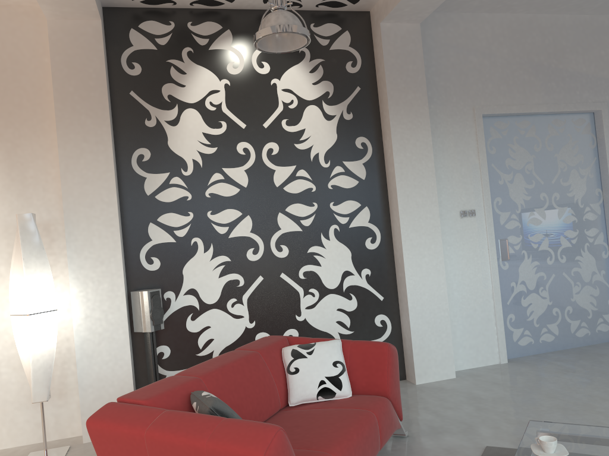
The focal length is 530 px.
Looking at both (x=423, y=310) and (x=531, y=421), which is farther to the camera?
(x=423, y=310)

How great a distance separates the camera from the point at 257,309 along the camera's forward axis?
4.62 meters

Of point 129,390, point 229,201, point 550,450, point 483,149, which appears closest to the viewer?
point 550,450

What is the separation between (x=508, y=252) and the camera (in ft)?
17.6

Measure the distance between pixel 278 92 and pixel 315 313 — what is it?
6.65ft

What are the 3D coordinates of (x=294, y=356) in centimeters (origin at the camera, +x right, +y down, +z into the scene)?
(-7, 83, 339)

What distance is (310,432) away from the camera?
2.74m

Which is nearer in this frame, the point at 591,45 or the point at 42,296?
the point at 42,296

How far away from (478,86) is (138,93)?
3.25m

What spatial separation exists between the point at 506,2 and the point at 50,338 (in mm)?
4997

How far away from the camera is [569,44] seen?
5.56 m

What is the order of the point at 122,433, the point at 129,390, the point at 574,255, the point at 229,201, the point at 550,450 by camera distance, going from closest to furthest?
the point at 122,433, the point at 550,450, the point at 129,390, the point at 229,201, the point at 574,255

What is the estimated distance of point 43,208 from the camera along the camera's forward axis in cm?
423

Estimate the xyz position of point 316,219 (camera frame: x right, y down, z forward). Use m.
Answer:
(0.11, -0.07, 4.79)

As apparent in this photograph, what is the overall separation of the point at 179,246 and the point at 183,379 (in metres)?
1.90

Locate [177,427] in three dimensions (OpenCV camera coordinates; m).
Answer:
(-0.52, 0.82, 2.16)

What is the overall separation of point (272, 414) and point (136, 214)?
7.00ft

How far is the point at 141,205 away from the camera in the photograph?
442 cm

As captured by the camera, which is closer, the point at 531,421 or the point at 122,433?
the point at 122,433

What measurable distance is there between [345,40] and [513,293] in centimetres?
301

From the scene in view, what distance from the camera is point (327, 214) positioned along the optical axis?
190 inches

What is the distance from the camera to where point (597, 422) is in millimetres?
3508

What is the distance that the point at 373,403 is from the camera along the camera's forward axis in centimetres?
312
